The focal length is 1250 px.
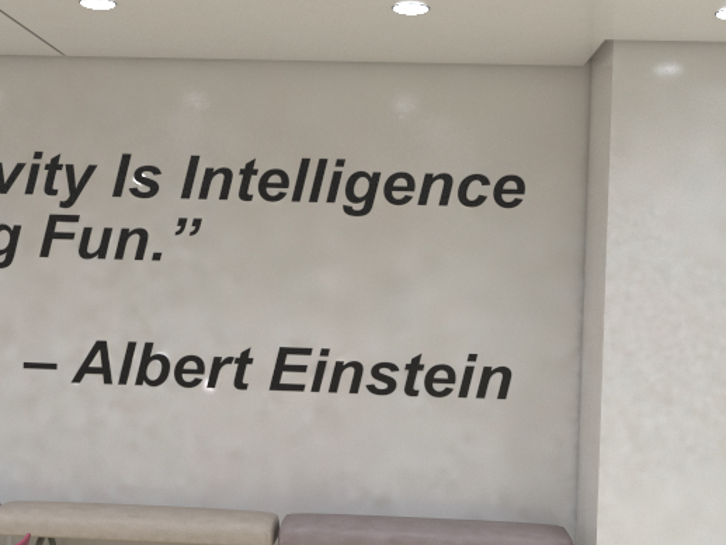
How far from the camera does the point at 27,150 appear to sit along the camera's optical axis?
8.35 metres

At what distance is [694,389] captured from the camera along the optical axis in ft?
24.1

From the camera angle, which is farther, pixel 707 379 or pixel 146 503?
pixel 146 503

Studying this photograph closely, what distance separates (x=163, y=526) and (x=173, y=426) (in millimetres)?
801

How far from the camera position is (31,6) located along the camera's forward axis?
6805 millimetres

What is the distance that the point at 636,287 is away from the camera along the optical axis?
737cm

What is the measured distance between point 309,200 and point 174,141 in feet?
3.25

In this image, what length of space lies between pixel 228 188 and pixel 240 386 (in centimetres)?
133

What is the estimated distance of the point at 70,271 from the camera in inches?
328

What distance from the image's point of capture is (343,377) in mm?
8267

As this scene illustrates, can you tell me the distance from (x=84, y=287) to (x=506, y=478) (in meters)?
3.09

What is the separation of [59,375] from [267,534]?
1839 mm

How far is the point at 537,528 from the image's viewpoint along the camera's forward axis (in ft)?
25.6

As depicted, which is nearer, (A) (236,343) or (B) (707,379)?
(B) (707,379)

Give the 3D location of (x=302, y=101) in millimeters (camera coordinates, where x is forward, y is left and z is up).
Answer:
(8296, 403, 1134)

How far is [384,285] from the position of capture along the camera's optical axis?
8264 millimetres

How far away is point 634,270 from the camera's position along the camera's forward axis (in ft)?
24.2

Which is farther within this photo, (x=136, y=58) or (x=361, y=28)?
(x=136, y=58)

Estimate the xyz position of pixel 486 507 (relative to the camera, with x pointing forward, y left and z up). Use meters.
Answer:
(8.22, -0.81, -1.55)

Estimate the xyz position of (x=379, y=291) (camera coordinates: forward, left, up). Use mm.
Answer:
(8264, -110, -126)

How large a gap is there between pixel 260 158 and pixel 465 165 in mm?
1361
